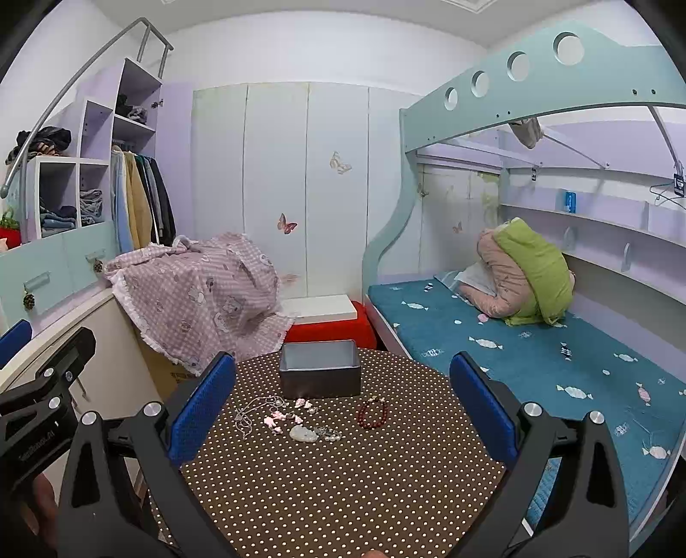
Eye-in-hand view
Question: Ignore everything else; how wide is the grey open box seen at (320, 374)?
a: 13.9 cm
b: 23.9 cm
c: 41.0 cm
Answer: a

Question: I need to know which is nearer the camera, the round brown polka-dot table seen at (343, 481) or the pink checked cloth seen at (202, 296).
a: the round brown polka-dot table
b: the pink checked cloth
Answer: a

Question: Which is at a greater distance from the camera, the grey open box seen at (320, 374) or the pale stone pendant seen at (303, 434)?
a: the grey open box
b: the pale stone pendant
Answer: a

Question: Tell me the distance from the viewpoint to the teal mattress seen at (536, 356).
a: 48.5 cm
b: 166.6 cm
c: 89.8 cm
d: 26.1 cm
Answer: c

